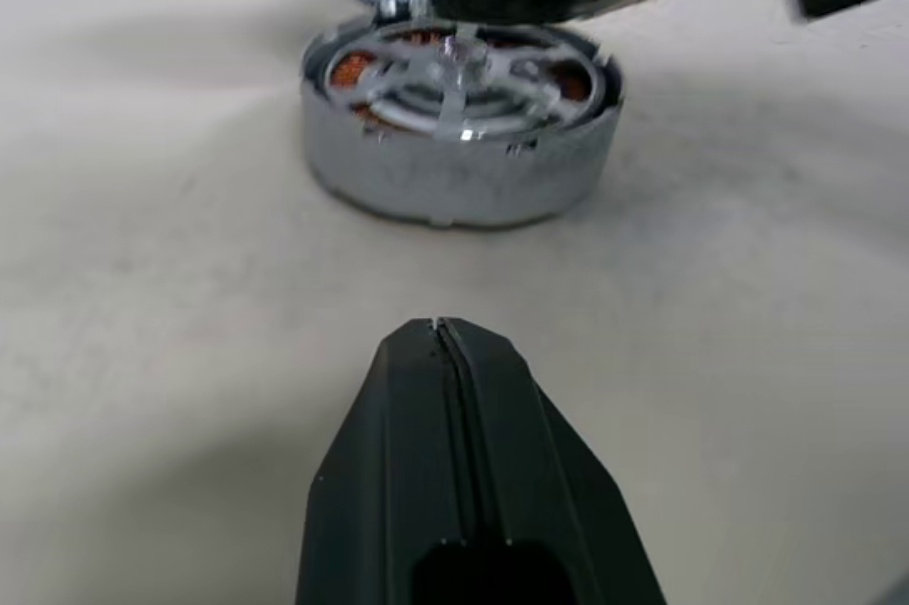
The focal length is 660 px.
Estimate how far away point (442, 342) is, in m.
0.086
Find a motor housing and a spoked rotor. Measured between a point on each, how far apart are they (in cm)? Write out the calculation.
Motor housing: at (447, 180), depth: about 16.6 cm
Spoked rotor: at (462, 69), depth: about 19.0 cm
Difference in the image plane: about 3.7 cm
Depth difference = 19.0 - 16.6 = 2.4 cm
Distance = sqrt(difference in the image plane^2 + depth difference^2) = sqrt(3.7^2 + 2.4^2) = 4.4 cm
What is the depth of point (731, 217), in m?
0.184
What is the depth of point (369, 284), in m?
0.165
